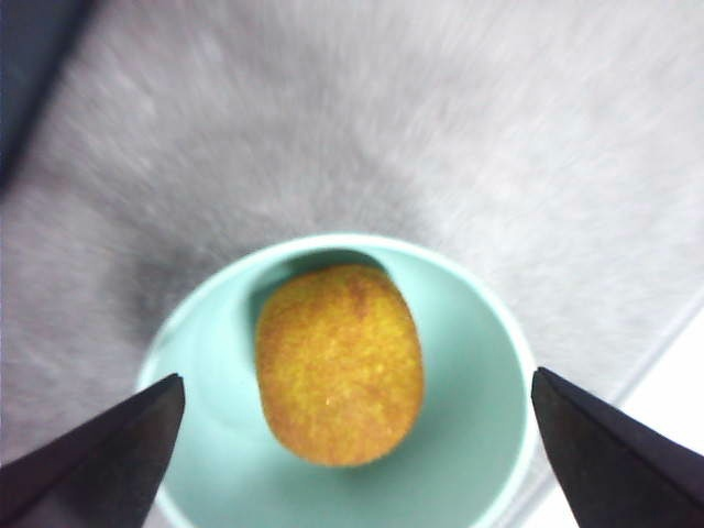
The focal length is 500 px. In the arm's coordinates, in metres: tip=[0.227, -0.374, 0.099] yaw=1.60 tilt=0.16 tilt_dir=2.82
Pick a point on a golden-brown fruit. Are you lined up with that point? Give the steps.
Golden-brown fruit: pixel (339, 366)
Where the gripper would land: (357, 338)
Error right in the image ≈ -0.006 m
Error up in the image ≈ -0.009 m
Image right, in the arm's axes = (cos(yaw), sin(yaw)) = (cos(1.60), sin(1.60)) = (-0.029, 1.000)
Image up, in the arm's axes = (-sin(yaw), cos(yaw)) = (-1.000, -0.029)
Move = error right × image right + error up × image up = -0.006 × (-0.029, 1.000) + (-0.009) × (-1.000, -0.029) = (0.009, -0.006) m
Goal = tip + move = (0.227, -0.374) + (0.009, -0.006) = (0.236, -0.380) m
Length of the move = √(0.009² + (-0.006)²) = 0.011 m
Lined up (within 0.02 m)? 0.011 < 0.02, so yes
